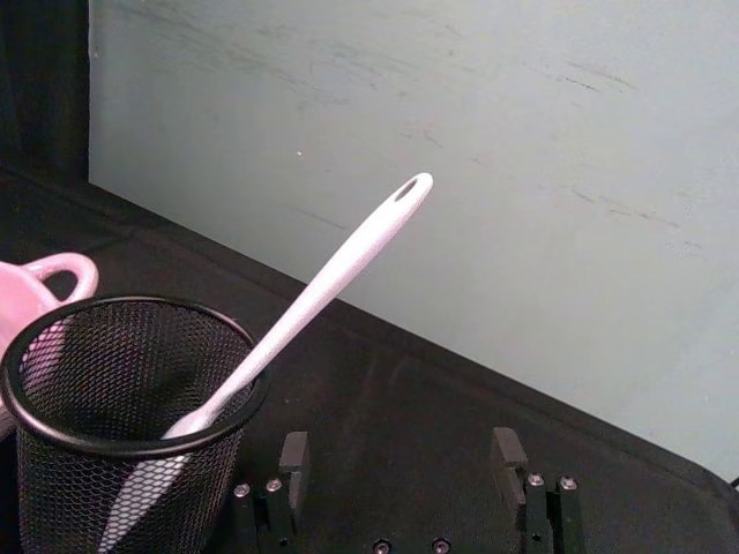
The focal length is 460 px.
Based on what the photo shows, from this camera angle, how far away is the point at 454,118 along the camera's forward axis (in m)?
0.648

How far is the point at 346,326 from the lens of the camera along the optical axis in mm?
412

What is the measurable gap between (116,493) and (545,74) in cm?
64.4

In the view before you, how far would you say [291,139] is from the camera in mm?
733

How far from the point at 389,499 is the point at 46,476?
0.193 m

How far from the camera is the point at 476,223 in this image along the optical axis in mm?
692

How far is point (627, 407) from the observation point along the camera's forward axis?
0.727m

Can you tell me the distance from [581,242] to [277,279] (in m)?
0.453

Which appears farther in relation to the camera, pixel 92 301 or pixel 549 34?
pixel 549 34

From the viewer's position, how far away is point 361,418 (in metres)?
0.326

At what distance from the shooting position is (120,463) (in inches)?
5.44

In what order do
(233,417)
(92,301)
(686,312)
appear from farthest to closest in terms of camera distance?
(686,312) > (92,301) > (233,417)

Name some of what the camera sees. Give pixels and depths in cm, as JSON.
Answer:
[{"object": "spoon", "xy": [336, 274], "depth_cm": 17.0}]

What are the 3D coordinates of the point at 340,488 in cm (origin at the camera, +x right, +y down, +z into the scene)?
(-1.7, 12.8, 27.4)

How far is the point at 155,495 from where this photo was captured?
151mm

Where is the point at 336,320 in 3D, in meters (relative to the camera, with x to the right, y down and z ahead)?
(-0.029, 0.039, 0.416)

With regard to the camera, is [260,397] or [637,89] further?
[637,89]

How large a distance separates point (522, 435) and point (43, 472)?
0.324 m
